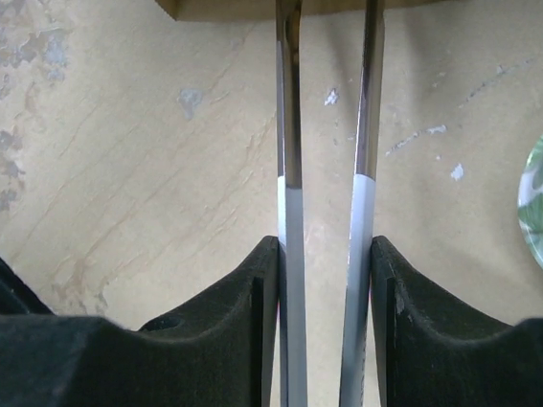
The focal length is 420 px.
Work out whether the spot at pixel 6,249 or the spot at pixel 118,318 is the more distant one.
the spot at pixel 6,249
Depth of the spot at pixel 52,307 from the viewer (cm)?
30.6 centimetres
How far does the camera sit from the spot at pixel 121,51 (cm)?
26.2 centimetres
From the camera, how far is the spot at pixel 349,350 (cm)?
13.0 centimetres
